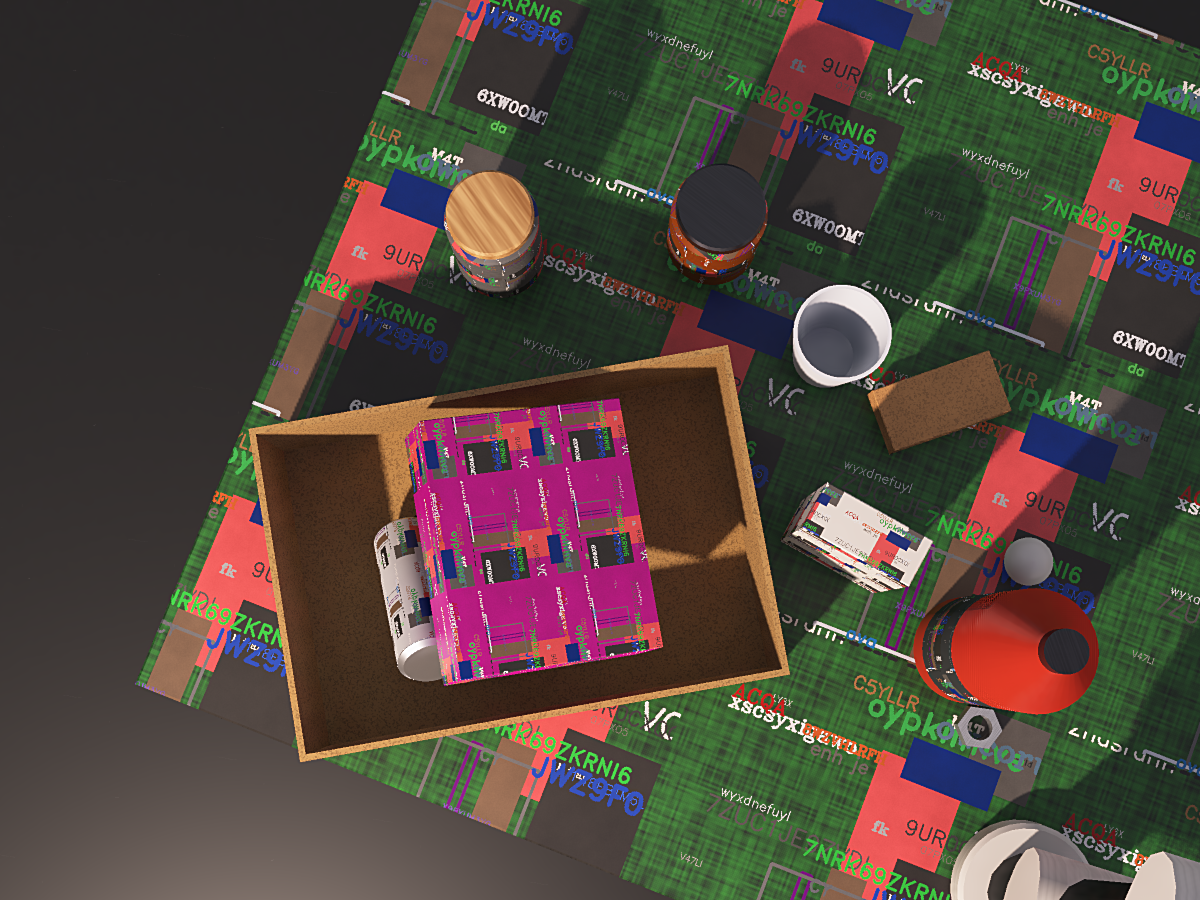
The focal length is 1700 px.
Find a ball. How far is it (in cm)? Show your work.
Location: (1028, 561)
Edge pixels: (1004, 561), (1052, 561)
Size in the image = 1052 - 1004 = 48 px
Physical size ≈ 3.8 cm
Distance from the camera = focal length · physical size / size in the image = 1700 · 3.8 / 48 = 134.6 cm
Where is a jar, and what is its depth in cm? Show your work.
Location: (495, 233)
Edge pixels: (452, 248), (538, 219)
Size in the image = √((538 - 452)² + (248 - 219)²) = 91 px
Physical size ≈ 7.0 cm
Distance from the camera = focal length · physical size / size in the image = 1700 · 7.0 / 91 = 130.8 cm
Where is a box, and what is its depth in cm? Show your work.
Location: (531, 539)
Edge pixels: (511, 410), (553, 667)
Size in the image = √((553 - 511)² + (667 - 410)²) = 260 px
Physical size ≈ 19.5 cm
Distance from the camera = focal length · physical size / size in the image = 1700 · 19.5 / 260 = 127.5 cm
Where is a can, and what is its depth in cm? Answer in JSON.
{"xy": [407, 599], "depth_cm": 132.9}
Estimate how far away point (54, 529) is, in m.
2.151
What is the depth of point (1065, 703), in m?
1.184
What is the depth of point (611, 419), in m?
1.308
